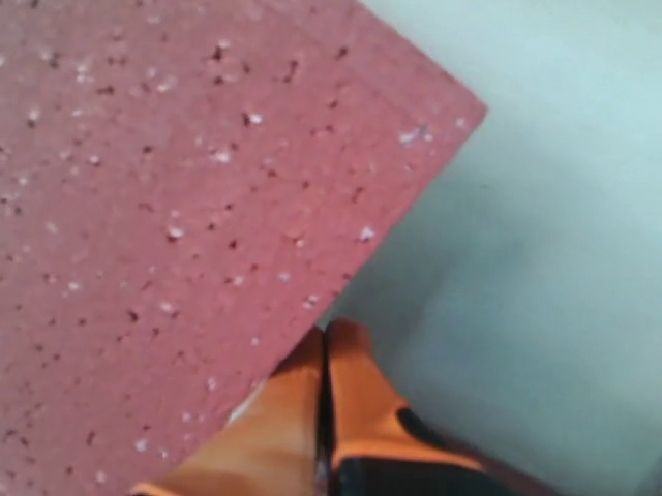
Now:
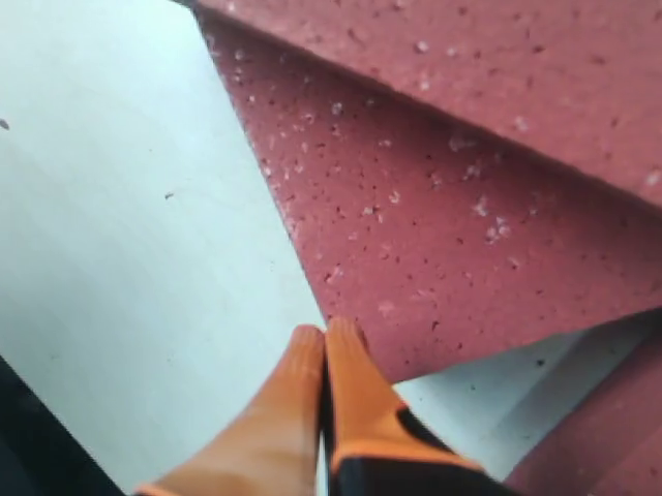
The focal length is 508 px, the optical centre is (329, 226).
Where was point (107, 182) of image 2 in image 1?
out of view
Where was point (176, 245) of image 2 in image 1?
out of view
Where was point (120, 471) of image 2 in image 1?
out of view
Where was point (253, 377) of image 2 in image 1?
out of view
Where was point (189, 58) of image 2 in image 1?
out of view
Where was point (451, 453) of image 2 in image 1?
on the gripper
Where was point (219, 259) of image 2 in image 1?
out of view
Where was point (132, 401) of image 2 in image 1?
out of view
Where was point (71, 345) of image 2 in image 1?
out of view
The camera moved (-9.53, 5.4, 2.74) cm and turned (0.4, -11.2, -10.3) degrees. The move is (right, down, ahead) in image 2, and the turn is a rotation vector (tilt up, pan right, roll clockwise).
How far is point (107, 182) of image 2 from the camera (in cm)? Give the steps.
Match in image 1: out of view, so can't triangulate
Depth: about 24.0 cm
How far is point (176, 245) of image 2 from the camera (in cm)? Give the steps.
Match in image 1: out of view, so can't triangulate
Depth: about 23.2 cm
